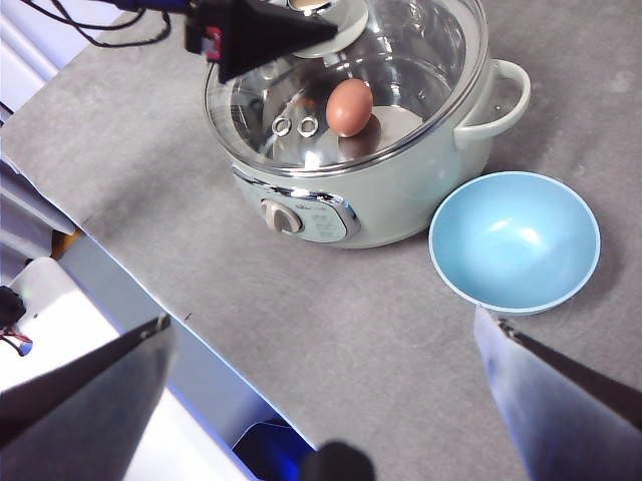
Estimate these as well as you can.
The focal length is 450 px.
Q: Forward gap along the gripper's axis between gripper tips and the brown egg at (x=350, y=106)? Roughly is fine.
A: Approximately 31 centimeters.
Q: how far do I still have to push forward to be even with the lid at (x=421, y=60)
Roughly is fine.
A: Approximately 35 centimeters.
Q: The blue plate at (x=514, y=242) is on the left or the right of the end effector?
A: Right.
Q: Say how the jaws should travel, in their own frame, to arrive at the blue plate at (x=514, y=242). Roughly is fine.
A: 16 centimeters to the right, 7 centimeters down, 24 centimeters forward.
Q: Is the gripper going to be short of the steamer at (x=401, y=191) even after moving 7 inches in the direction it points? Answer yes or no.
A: Yes.
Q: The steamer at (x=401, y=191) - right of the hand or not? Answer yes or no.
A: Yes.
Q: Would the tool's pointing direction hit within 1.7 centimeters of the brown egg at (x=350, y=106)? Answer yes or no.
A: No.
